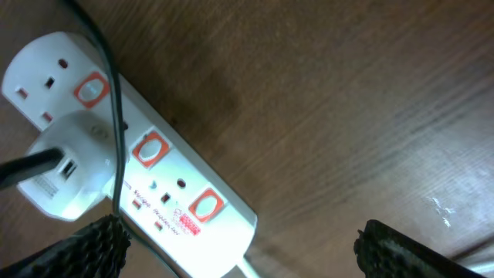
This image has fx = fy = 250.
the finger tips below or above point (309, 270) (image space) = above
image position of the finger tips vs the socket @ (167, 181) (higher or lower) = lower
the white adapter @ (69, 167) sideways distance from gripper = 0.101 m left
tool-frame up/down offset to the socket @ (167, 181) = 0.029 m down
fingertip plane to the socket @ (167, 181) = 0.074 m
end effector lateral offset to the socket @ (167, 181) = 0.055 m left
